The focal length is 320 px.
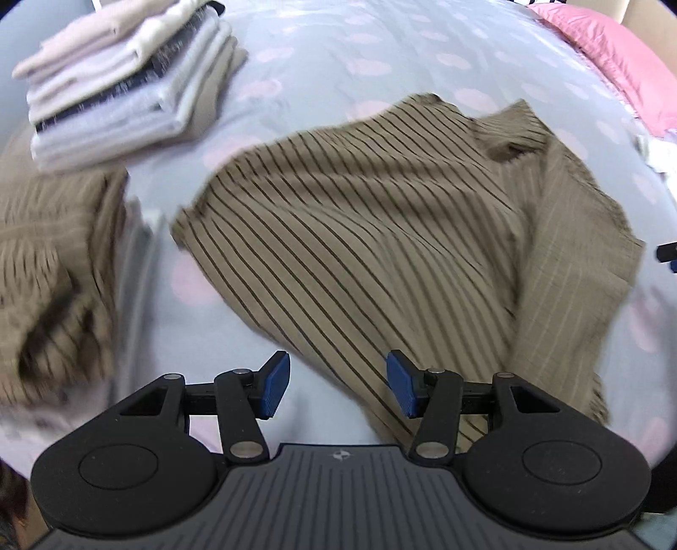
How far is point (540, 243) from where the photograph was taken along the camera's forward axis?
249 mm

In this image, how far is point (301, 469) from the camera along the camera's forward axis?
0.056 m

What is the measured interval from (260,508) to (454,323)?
224 mm

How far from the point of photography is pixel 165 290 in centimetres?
26.6

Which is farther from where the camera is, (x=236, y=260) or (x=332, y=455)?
(x=236, y=260)

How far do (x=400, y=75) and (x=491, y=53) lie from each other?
1.080ft

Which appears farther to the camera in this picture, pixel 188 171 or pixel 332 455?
pixel 188 171

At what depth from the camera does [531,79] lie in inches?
18.61

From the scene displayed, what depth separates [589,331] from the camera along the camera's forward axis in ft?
0.704

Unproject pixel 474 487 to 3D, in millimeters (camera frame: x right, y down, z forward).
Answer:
(26, 39, 48)

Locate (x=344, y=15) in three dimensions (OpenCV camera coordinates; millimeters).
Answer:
(10, -676, 573)

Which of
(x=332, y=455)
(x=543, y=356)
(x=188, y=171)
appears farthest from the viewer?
(x=188, y=171)

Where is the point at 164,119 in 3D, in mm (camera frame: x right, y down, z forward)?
(-210, -199, 295)

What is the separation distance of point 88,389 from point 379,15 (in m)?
0.913

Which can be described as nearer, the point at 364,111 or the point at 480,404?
the point at 480,404

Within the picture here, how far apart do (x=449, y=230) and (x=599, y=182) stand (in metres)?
0.326

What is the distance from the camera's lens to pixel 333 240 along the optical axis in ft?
0.868

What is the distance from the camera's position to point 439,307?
0.245 meters

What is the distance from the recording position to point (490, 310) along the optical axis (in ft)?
0.802

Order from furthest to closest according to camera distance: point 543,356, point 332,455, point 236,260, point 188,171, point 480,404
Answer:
point 188,171
point 236,260
point 543,356
point 480,404
point 332,455

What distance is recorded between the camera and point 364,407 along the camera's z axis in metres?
0.227

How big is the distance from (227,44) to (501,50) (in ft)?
2.028

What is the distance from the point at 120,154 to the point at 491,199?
0.462 meters
